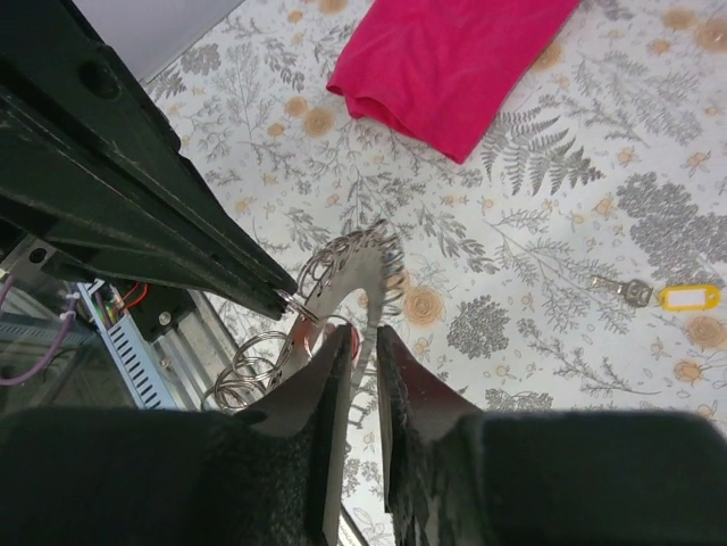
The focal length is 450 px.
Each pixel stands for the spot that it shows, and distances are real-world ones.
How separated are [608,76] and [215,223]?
1.613ft

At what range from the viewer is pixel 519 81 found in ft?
1.601

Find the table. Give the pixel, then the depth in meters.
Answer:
[636, 375], 0.389 meters

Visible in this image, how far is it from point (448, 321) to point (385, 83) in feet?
0.884

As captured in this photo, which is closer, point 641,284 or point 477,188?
point 641,284

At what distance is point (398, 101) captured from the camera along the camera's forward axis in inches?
19.00

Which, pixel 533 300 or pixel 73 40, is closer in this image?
pixel 73 40

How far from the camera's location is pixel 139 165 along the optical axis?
0.119 meters

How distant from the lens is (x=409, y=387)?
9.1cm

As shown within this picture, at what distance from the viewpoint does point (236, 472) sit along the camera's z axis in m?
0.032

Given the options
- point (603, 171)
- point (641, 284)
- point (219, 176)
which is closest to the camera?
point (641, 284)

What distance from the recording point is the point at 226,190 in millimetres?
544

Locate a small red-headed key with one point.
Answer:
(356, 342)

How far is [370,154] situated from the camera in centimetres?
50.9

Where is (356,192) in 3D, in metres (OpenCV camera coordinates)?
(-0.013, -0.096, 0.501)

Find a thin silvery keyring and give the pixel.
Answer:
[298, 305]

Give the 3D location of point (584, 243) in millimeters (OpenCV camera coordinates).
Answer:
(210, -33, 428)

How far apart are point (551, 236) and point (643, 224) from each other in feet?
0.275

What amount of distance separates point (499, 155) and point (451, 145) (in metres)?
0.052

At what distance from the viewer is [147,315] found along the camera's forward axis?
1.690ft
